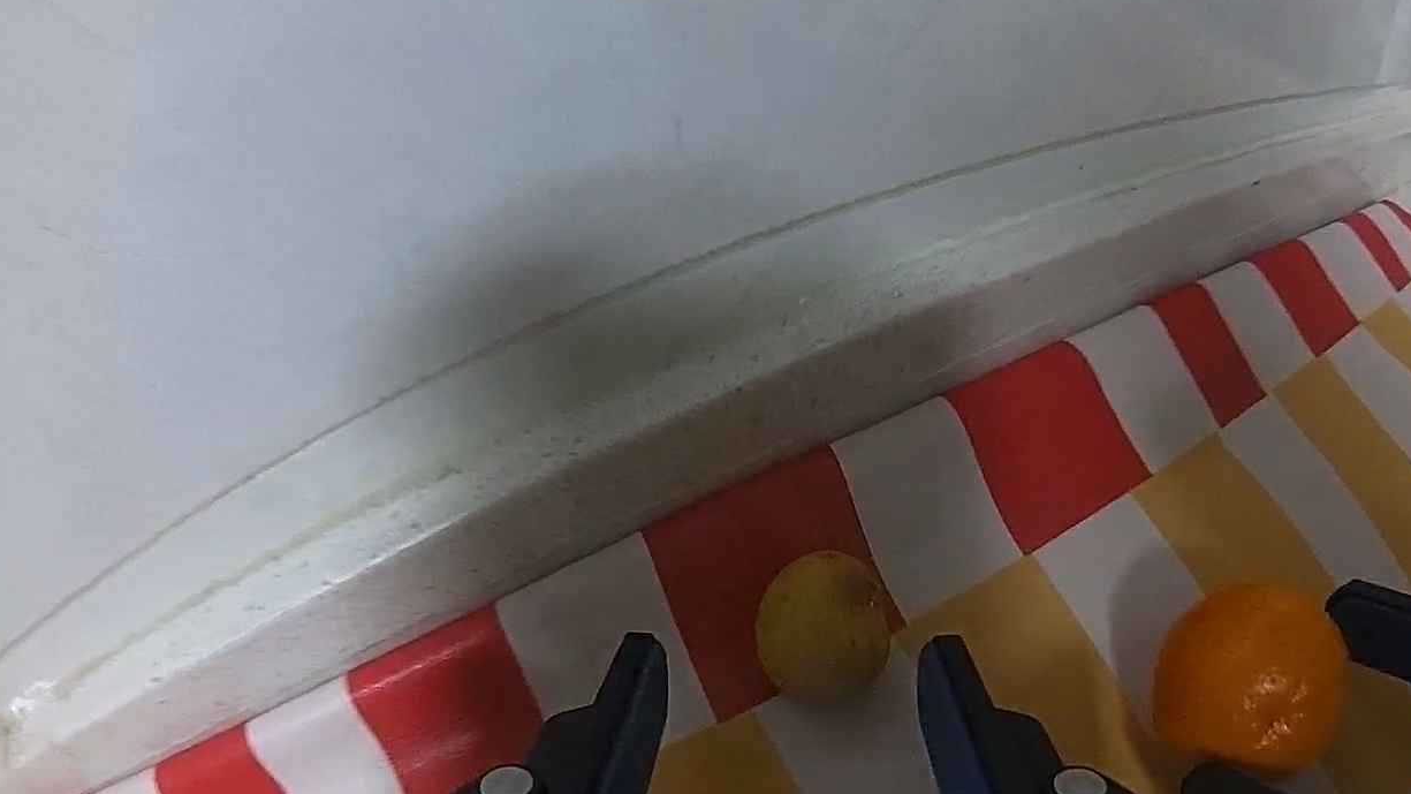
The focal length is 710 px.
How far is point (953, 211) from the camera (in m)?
0.143
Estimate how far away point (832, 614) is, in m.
0.125
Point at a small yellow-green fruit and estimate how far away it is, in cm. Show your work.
Position in the image: (821, 628)
Edge pixels: (805, 557), (835, 697)
Apparent size = √((835 - 805)² + (697 - 557)²) = 143 px
Physical size ≈ 2.7 cm
Depth = focal length × physical size / apparent size = 710 × 2.7 / 143 = 13.4 cm
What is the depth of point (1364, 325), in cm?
19.4
